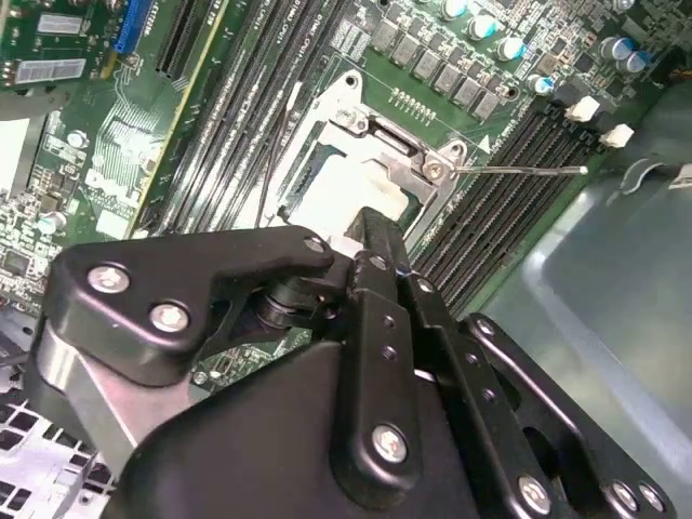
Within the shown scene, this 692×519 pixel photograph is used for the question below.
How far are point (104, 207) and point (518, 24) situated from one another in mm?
206

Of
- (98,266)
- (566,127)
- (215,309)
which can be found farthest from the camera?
(566,127)

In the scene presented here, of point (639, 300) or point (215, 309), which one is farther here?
point (639, 300)

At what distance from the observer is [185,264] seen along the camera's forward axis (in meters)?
0.082

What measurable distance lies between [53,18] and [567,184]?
21.2 centimetres

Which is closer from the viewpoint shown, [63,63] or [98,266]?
[98,266]

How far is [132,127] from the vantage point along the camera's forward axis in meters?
0.192

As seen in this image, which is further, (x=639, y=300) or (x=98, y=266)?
(x=639, y=300)

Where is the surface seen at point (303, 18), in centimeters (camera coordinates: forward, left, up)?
(17.2, 1.7, 9.7)

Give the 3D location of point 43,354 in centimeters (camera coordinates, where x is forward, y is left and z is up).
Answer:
(7.1, 5.0, -1.6)

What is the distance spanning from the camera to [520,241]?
21.7 cm

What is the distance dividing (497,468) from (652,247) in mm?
140

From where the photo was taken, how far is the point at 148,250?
8.0 centimetres

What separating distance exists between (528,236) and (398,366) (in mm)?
162

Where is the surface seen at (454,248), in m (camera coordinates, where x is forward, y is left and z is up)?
(0.217, -0.056, 0.005)

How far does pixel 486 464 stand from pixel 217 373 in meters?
0.198

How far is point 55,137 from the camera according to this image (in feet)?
0.634

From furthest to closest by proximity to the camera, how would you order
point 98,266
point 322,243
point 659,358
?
point 659,358 > point 322,243 > point 98,266

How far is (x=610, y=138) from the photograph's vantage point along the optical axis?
180mm

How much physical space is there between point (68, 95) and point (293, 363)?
0.152 m

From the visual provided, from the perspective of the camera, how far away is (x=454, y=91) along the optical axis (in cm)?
18.4

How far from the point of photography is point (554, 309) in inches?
7.52

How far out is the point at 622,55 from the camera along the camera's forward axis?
174 mm
